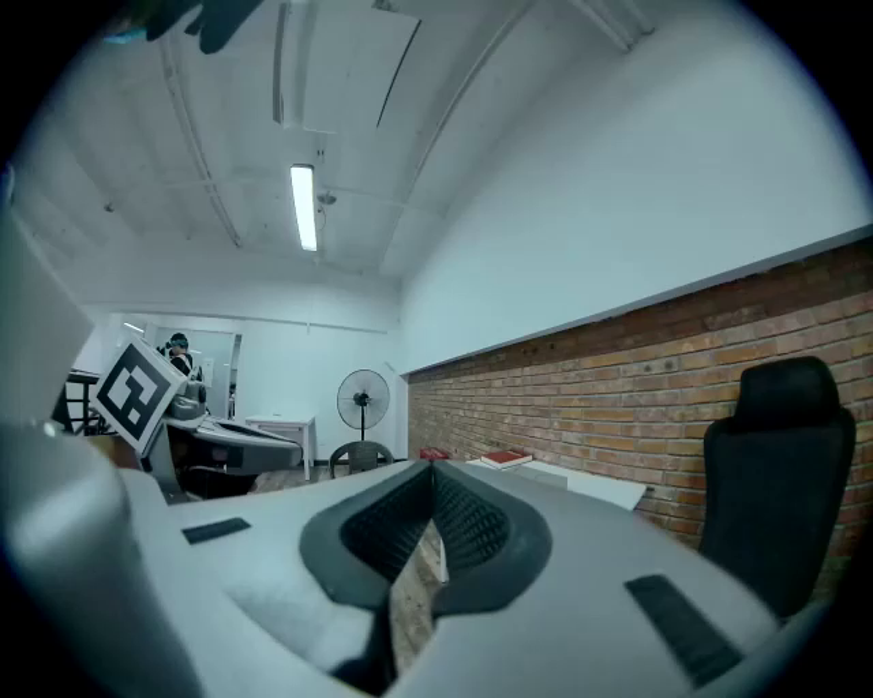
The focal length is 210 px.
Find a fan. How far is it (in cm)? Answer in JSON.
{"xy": [362, 398], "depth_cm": 243.8}
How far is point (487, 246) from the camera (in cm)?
132.1
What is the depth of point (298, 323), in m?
2.72
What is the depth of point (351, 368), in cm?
293.9
